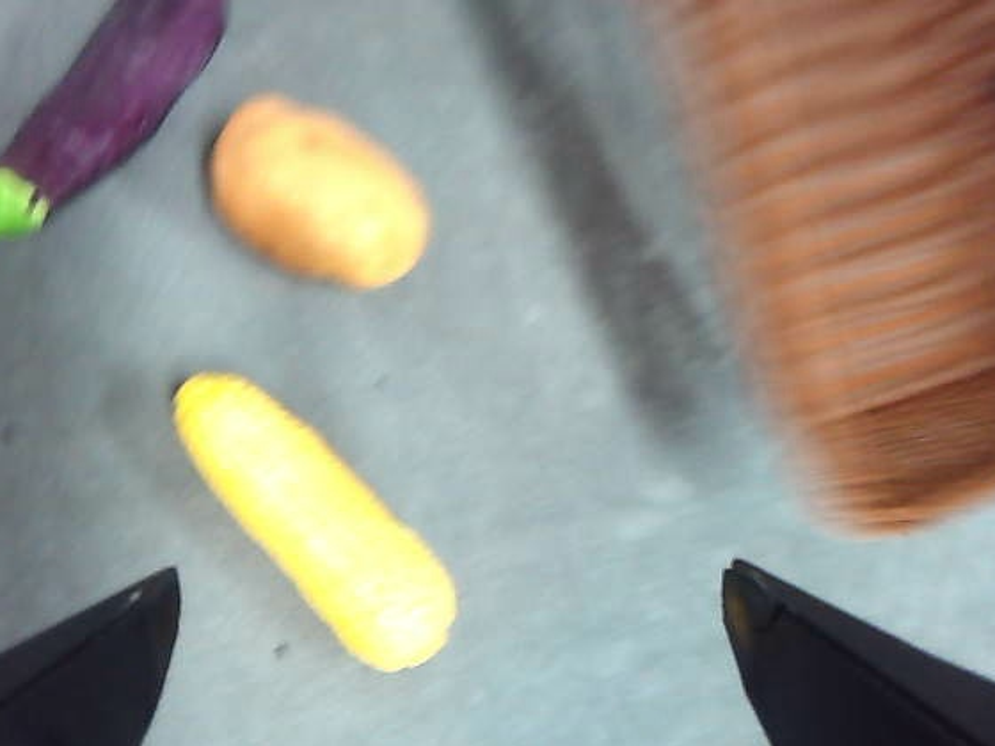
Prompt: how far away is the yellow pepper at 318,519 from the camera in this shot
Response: Roughly 28.8 cm

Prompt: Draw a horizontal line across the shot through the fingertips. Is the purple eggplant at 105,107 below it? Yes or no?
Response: No

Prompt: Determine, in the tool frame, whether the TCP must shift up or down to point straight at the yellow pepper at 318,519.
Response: Down

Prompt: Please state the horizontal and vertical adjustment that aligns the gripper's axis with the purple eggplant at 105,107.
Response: 13.4 cm to the left and 7.8 cm up

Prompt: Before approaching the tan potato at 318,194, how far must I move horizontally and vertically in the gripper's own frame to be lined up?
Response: 5.2 cm to the left and 4.7 cm up

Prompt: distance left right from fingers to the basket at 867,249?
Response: 18.9 cm to the right

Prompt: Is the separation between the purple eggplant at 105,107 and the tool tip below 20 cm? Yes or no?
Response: No

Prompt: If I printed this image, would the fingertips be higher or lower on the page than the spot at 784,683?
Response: Higher

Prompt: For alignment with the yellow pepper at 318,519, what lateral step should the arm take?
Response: 4.8 cm to the left

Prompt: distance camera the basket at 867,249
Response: Roughly 37.1 cm

